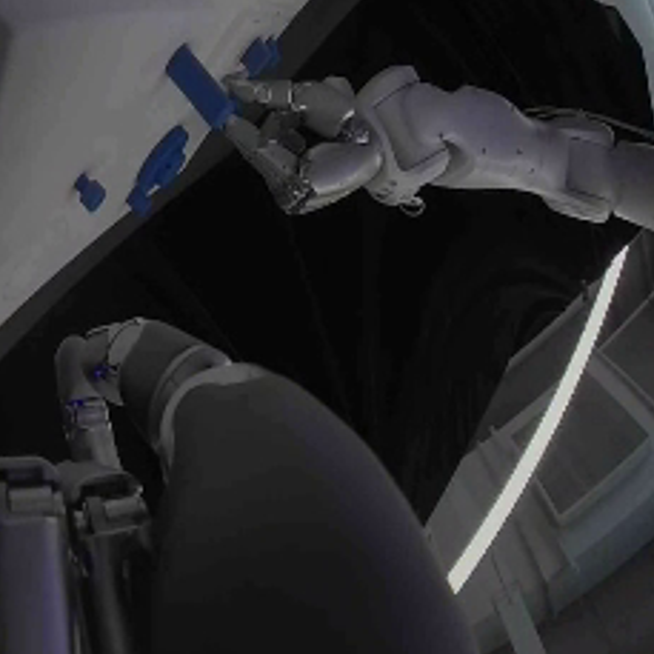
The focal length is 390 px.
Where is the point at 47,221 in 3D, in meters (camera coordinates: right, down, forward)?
(-0.132, -0.049, 0.155)

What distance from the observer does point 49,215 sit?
0.155 m

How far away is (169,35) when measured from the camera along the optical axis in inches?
5.98

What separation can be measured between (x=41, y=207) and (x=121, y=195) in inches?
6.61

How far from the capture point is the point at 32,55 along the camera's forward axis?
76 millimetres

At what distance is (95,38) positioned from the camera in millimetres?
100

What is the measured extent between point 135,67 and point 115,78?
0.014 meters

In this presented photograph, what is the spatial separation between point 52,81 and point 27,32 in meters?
0.026

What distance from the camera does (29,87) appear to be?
0.083 metres

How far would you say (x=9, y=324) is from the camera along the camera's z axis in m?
0.250

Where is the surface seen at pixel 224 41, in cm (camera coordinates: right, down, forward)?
(-5.9, -16.4, 24.8)

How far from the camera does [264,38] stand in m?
0.323

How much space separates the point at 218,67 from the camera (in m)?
0.277

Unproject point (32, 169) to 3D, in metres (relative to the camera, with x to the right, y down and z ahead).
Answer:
(-0.103, -0.053, 0.112)

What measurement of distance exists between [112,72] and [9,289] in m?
0.149

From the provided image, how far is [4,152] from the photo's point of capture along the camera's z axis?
0.290 feet
